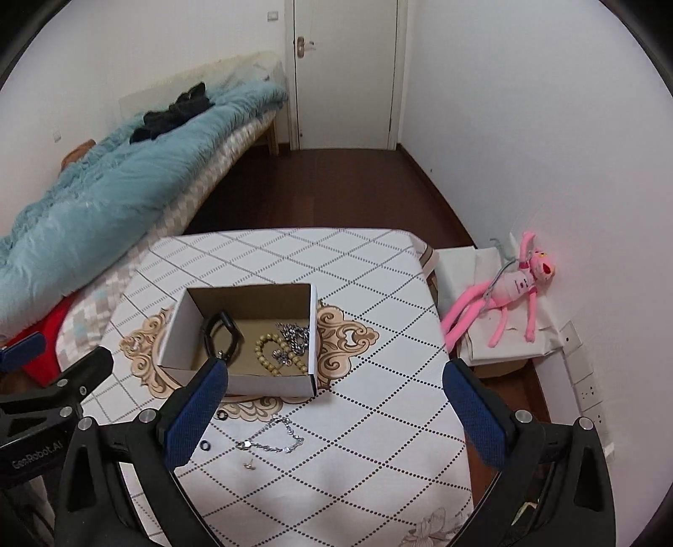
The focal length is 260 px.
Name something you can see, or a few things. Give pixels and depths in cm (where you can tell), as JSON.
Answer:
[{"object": "pink plush toy", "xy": [509, 290], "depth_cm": 64.5}, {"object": "small stud", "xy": [249, 465], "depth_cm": 22.7}, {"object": "wooden bead bracelet", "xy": [274, 354]}, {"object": "black wristband", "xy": [221, 330], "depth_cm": 34.3}, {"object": "silver chain bracelet", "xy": [274, 440]}, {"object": "white cardboard box", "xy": [240, 381], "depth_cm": 24.7}]

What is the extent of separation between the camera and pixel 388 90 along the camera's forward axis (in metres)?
1.631

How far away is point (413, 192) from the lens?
1.534 metres

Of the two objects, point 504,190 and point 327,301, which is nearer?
point 327,301

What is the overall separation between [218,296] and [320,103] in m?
2.050

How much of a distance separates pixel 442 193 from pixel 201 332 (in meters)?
1.437

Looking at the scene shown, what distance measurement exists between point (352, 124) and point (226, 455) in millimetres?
2285

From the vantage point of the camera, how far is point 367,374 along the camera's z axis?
309 mm

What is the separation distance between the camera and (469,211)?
107.4 centimetres

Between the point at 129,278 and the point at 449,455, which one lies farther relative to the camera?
the point at 129,278

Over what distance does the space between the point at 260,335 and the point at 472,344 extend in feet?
1.724

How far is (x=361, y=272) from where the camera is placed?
1.397 feet

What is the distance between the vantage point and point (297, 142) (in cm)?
198.5

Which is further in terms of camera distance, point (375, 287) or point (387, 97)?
point (387, 97)

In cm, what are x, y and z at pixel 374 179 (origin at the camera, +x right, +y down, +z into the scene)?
(27.1, -72.4, 163.9)

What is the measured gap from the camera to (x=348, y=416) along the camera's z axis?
27.3 cm

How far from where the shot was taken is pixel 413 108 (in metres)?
1.543

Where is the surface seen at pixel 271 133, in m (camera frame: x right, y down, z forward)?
(-0.511, -1.241, 1.802)
